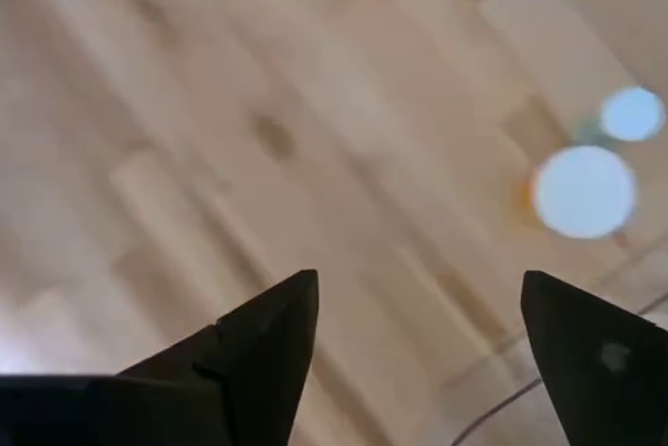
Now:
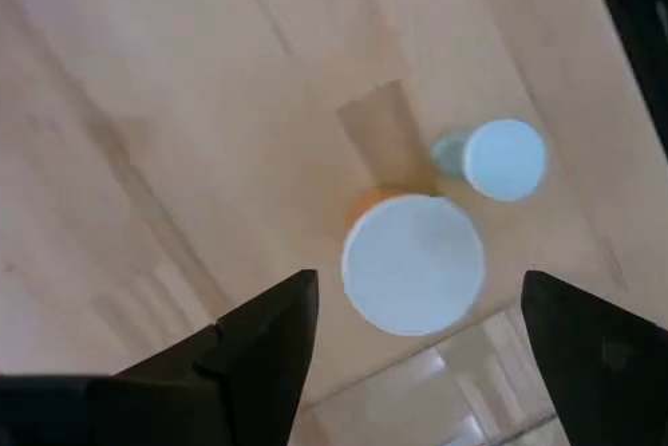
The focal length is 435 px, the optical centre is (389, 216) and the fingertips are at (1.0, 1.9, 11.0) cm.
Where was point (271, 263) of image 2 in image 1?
[472, 233]
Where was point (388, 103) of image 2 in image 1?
[533, 110]
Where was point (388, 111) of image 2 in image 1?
[535, 114]
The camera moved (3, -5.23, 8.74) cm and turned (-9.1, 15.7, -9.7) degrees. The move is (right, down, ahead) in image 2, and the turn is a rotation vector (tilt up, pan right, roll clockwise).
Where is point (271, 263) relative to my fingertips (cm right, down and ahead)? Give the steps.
Match in image 1: (472, 233)
Lens distortion: small
Corrected for the turn = (472, 233) rotated by (9.1, -15.7, 9.7) degrees = (354, 167)
Shift in y = 167 - 263 = -96 px
Pixels from centre = 167 - 216 = -49 px
Depth = (focal length × move down - pixels from centre × move ahead) / shift = (435 × (-5.23) - (-49) × 8.74) / (-96) = (-2275.05 - (-428.26)) / (-96) = -1846.79 / (-96) = 19.2 cm
Right of the camera = (x - centre x) × depth / focal length = (271 - 389) × 19.2 / 435 = -5.2 cm
Down from the camera = (y - centre y) × depth / focal length = (263 - 216) × 19.2 / 435 = 2.1 cm
Offset = (right, down, depth) - fingertips = (-5.2, 2.1, 19.2) - (1.0, 1.9, 11.0) = (-6.2, 0.2, 8.2) cm
Between the fingers? no
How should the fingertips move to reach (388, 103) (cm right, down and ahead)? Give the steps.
Match in image 1: (533, 110)
Lens distortion: small
Corrected for the turn = (533, 110) rotated by (9.1, -15.7, 9.7) degrees = (434, 58)
Shift in x = 434 - 388 = 46 px
Pixels from centre = 434 - 389 = 45 px
Depth = (focal length × move right - pixels from centre × move ahead) / shift = (435 × 3 - 45 × 8.74) / 46 = (1305 - 393.3) / 46 = 911.7 / 46 = 19.8 cm
Right of the camera = (x - centre x) × depth / focal length = (388 - 389) × 19.8 / 435 = 0.0 cm
Down from the camera = (y - centre y) × depth / focal length = (103 - 216) × 19.8 / 435 = -5.1 cm
Offset = (right, down, depth) - fingertips = (0.0, -5.1, 19.8) - (1.0, 1.9, 11.0) = (-1.0, -7.0, 8.8) cm
Between the fingers? no
